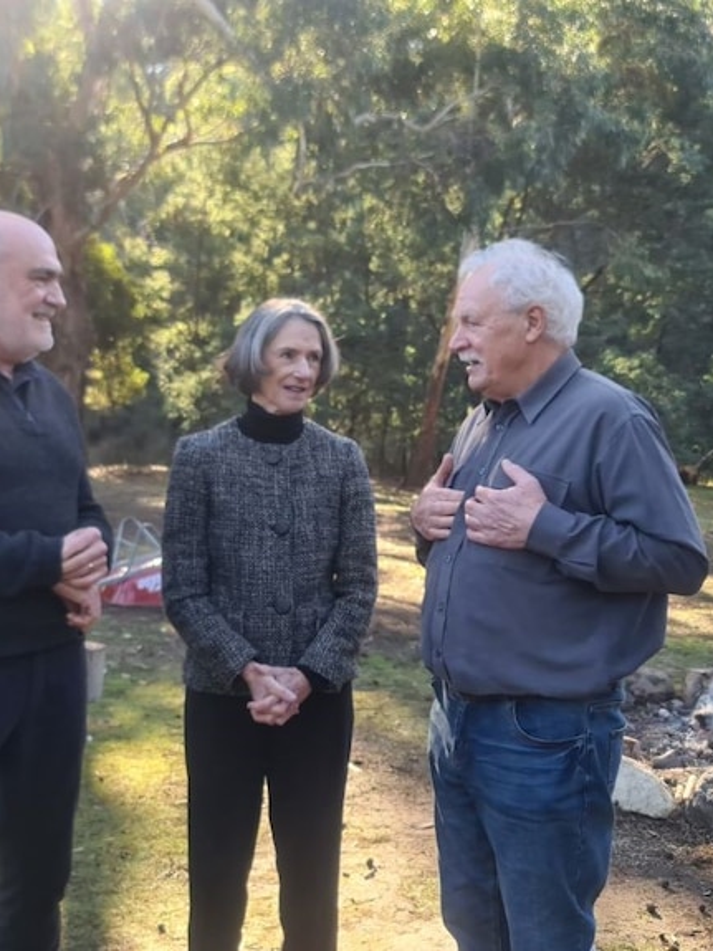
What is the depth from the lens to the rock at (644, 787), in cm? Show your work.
Edge pixels: (613, 791), (676, 806)
Physical size parallel to the image plane: about 25.5 cm
Size in the image = sqrt((676 - 613)^2 + (806 - 791)^2) = 65 px
Focal length: about 1180 px
Depth = focal length * physical size / size in the image = 1180 * 25.5 / 65 = 462.9 cm
